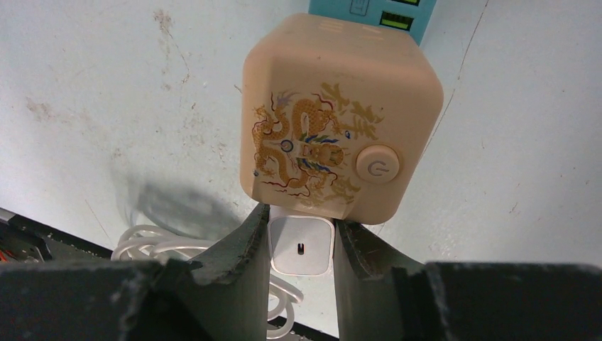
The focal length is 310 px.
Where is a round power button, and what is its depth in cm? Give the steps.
Pixel: (377, 163)
Edges: (356, 164), (399, 164)
Span in the image = 399 - 356 = 43 px
Actual span ≈ 1.3 cm
Distance = focal length × actual span / span in the image = 310 × 1.3 / 43 = 9.4 cm
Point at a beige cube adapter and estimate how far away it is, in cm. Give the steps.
Pixel: (343, 92)
Edges: (243, 103), (429, 135)
Span in the image = √((429 - 243)² + (135 - 103)²) = 189 px
Actual span ≈ 5.4 cm
Distance = focal length × actual span / span in the image = 310 × 5.4 / 189 = 8.9 cm
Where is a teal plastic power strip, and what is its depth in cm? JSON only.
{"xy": [402, 14], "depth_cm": 11.9}
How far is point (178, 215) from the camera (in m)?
0.275
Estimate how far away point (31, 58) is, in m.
0.213
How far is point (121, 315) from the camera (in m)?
0.037
